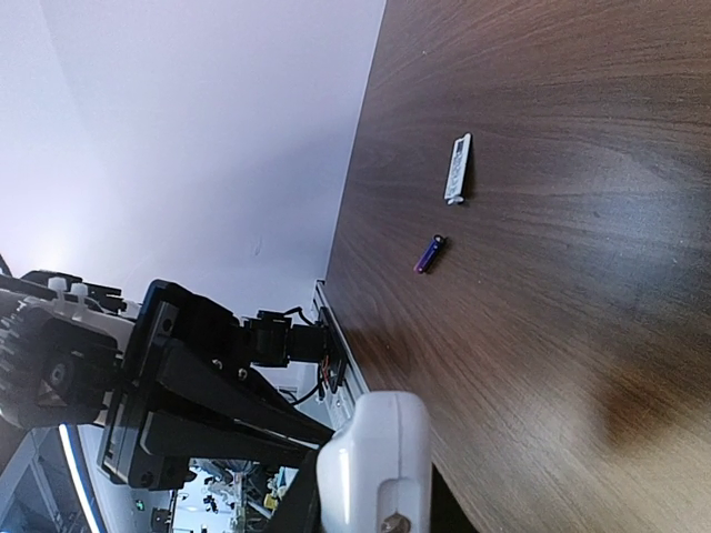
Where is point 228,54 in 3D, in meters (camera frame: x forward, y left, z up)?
(0.635, 0.262, 0.414)

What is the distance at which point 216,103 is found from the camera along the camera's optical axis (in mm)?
655

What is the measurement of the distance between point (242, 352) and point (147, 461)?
7.9 centimetres

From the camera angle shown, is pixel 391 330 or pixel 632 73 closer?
pixel 632 73

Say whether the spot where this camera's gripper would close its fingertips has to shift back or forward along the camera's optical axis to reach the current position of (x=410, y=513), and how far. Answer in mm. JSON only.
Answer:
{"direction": "back", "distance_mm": 38}

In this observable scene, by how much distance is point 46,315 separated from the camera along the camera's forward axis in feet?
0.267

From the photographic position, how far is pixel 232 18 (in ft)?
2.020

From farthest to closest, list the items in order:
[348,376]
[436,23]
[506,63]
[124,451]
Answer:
1. [348,376]
2. [436,23]
3. [506,63]
4. [124,451]

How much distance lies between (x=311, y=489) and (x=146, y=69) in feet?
2.632

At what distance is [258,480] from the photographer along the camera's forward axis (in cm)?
315.2

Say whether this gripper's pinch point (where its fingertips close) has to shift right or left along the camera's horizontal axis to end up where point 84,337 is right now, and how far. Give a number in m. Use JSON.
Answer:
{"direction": "left", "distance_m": 0.096}

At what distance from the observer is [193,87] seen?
63.6 cm

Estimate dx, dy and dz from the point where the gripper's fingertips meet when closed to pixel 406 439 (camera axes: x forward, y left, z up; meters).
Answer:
(-0.033, -0.006, 0.025)

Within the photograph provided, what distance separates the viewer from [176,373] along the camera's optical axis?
136 mm

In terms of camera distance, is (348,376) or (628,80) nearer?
(628,80)

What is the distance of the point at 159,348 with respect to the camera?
145 millimetres

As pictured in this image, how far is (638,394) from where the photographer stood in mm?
125

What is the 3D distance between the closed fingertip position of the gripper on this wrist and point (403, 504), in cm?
4.1

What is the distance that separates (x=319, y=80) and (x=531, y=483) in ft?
2.392

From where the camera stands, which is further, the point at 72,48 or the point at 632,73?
the point at 72,48

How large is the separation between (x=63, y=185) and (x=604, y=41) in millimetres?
898

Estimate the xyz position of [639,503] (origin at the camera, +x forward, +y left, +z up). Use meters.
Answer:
(0.107, -0.118, -0.102)

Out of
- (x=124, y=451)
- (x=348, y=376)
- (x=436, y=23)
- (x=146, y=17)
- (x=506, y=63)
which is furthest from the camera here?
(x=146, y=17)

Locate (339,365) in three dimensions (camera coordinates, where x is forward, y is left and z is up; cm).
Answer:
(53.2, 3.1, -14.7)

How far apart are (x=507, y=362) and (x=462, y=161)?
0.538ft

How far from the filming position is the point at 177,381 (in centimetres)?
13.6

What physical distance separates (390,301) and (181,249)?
510 mm
